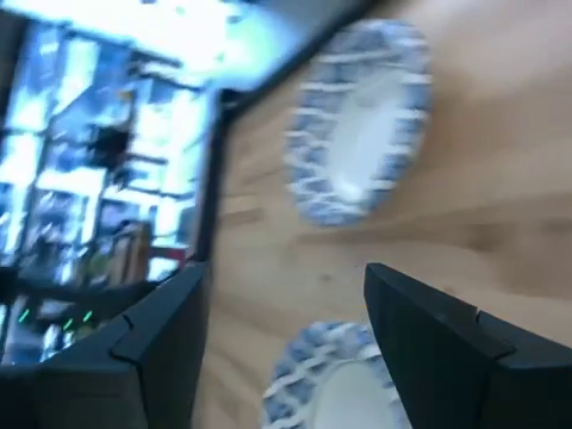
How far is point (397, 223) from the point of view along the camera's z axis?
333mm

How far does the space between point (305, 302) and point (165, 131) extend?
3.859 metres

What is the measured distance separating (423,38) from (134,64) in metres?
4.153

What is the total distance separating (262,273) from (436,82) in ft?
1.064

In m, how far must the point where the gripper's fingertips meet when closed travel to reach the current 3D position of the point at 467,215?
0.207

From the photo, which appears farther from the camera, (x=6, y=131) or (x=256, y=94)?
(x=6, y=131)

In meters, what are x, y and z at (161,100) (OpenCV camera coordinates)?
(-1.293, -1.180, 3.950)

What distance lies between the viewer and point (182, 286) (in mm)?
87

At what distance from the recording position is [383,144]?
14.19 inches

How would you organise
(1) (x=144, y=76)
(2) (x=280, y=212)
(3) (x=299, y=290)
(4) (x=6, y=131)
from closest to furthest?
(3) (x=299, y=290) < (2) (x=280, y=212) < (4) (x=6, y=131) < (1) (x=144, y=76)

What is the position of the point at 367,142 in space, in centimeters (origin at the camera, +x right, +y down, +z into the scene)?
(7.8, -6.9, 38.0)

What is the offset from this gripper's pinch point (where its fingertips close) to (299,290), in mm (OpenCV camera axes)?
(12, 68, 340)

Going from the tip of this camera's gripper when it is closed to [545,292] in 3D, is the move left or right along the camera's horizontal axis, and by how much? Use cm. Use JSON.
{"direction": "right", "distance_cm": 14.1}

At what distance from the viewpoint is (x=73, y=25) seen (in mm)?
3710

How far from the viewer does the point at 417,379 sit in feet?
0.271

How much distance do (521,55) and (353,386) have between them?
10.63 inches

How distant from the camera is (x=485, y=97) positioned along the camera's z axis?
0.280 m

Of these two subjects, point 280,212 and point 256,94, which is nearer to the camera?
point 280,212

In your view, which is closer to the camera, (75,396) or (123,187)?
(75,396)

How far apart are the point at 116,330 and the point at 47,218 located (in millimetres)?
4084

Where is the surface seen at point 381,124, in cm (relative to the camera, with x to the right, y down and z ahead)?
(8.9, -8.4, 36.8)

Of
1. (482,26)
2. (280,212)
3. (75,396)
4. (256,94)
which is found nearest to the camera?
(75,396)

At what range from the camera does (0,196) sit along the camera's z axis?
3.376 meters

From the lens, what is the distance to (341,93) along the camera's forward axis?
1.343 ft

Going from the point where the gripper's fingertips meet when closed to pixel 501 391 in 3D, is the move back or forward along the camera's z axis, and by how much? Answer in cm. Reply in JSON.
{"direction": "back", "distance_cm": 5.0}

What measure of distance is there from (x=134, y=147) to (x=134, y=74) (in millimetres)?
758

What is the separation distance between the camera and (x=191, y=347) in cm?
8.2
